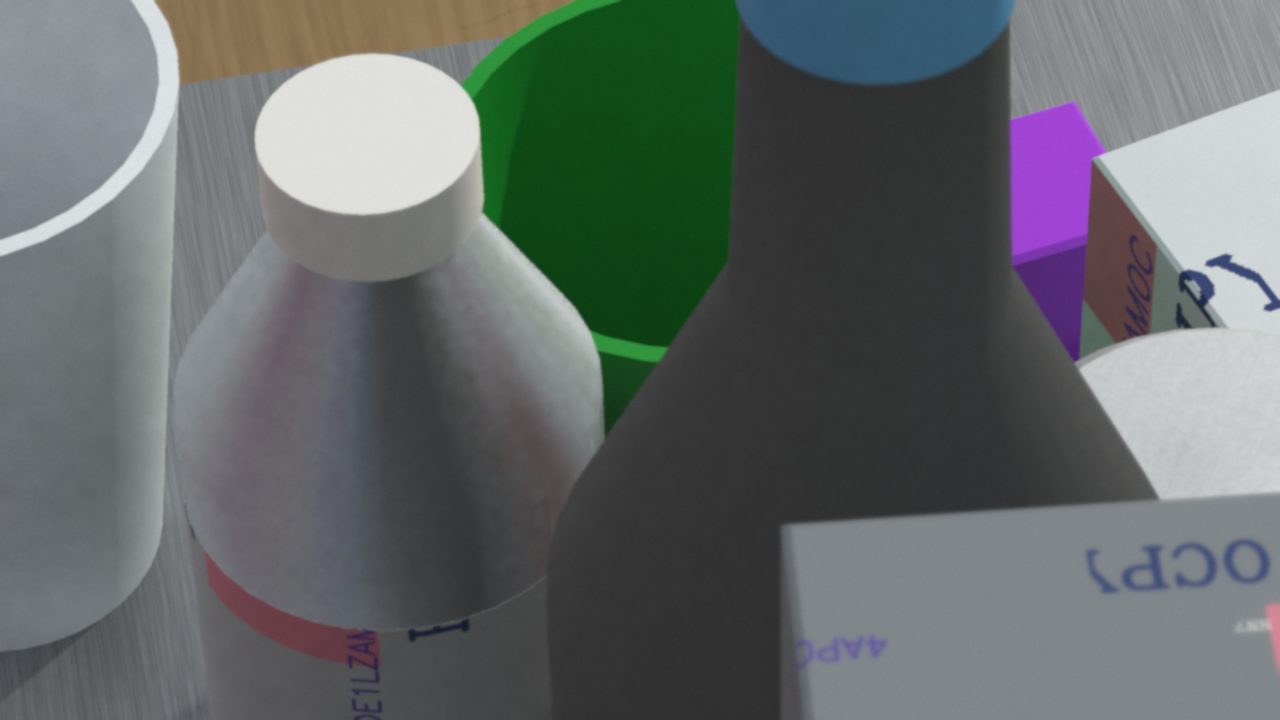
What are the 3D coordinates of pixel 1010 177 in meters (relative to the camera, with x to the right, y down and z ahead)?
(0.040, -0.020, 0.588)

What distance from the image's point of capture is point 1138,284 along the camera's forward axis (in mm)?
846

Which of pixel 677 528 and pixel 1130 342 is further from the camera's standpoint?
pixel 1130 342

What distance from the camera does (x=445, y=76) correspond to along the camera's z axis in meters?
0.726

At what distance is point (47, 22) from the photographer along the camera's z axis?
84.9 centimetres

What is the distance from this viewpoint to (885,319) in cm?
58.5

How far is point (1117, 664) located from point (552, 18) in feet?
1.208

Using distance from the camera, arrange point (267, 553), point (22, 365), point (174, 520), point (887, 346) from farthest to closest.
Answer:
1. point (174, 520)
2. point (22, 365)
3. point (267, 553)
4. point (887, 346)

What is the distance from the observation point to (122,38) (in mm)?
838

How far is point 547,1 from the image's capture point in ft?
7.396

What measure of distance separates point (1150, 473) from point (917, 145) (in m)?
0.178

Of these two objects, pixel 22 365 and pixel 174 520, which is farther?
pixel 174 520

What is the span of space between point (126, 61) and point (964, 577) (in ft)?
1.212

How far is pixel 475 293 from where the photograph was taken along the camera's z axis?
2.396 ft

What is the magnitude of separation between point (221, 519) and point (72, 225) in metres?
0.071

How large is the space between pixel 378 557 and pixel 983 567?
0.253m

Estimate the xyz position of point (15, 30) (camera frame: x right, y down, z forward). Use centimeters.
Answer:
(-9.9, -5.2, 85.2)

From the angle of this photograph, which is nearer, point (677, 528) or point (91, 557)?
point (677, 528)

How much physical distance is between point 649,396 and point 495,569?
5.00 inches

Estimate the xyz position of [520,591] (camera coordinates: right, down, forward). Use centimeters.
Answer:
(-1.7, 3.2, 75.2)

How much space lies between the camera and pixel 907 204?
573mm

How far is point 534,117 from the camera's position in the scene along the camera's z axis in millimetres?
846

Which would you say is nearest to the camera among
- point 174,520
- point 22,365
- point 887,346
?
point 887,346
